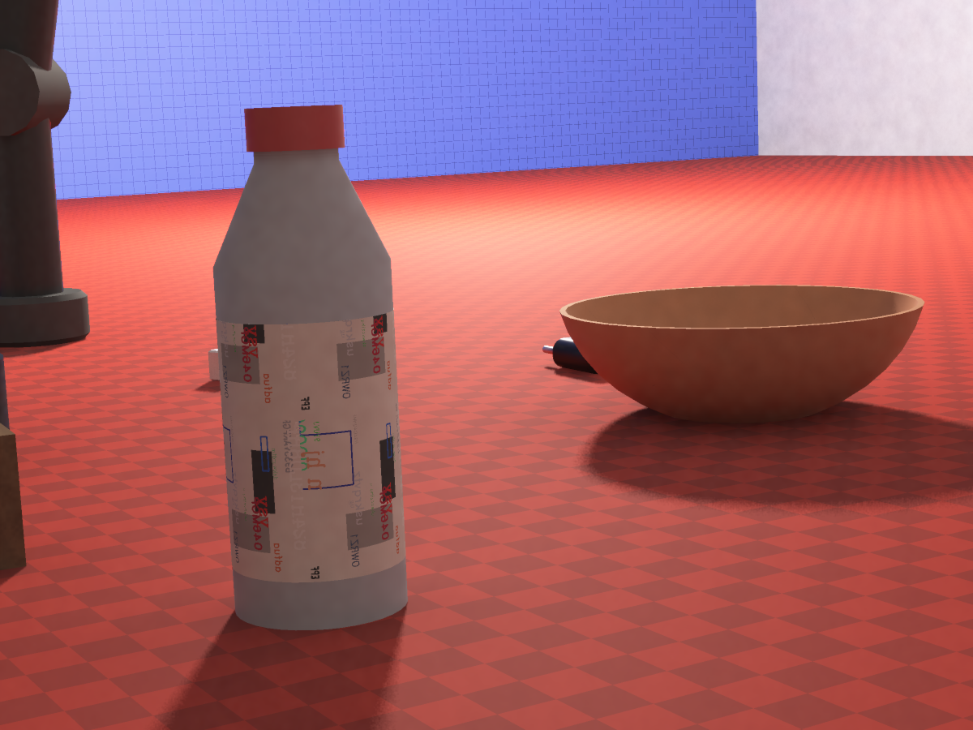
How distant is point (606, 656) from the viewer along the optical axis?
1.552ft

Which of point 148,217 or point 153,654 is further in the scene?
point 148,217

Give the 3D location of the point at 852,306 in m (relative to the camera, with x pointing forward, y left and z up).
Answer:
(0.888, -0.194, 0.031)

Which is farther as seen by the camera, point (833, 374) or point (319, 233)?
point (833, 374)

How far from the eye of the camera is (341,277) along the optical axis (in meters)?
0.496

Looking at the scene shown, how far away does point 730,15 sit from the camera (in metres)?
4.581

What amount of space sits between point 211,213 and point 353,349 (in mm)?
2403

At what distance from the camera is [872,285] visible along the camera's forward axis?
4.498 ft

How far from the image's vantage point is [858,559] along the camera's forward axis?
1.843ft

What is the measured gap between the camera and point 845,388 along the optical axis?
2.594ft

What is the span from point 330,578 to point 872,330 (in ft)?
1.159

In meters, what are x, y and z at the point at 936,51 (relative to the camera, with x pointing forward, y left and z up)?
(4.082, -1.094, 0.762)

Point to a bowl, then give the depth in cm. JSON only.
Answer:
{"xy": [742, 357], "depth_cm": 75.8}

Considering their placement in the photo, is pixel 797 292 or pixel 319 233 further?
pixel 797 292

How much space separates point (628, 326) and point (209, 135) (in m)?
3.189

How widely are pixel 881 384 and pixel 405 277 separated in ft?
2.492

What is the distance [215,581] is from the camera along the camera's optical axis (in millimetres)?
567

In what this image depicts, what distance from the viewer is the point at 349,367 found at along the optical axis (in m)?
0.501
